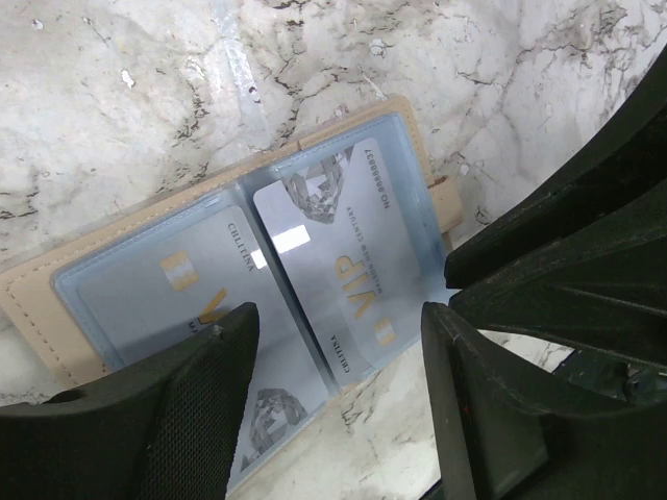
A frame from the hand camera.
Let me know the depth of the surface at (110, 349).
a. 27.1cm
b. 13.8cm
b
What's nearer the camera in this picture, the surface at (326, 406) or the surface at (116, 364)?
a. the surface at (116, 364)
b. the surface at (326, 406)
a
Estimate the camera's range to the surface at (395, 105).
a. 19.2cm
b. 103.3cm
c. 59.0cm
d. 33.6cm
a
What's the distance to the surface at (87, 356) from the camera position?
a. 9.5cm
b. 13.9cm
b
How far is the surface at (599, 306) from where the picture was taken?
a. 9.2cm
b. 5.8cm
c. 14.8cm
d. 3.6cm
c
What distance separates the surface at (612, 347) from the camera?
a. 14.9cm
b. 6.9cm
a
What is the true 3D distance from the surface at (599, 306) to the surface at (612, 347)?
1.6cm.
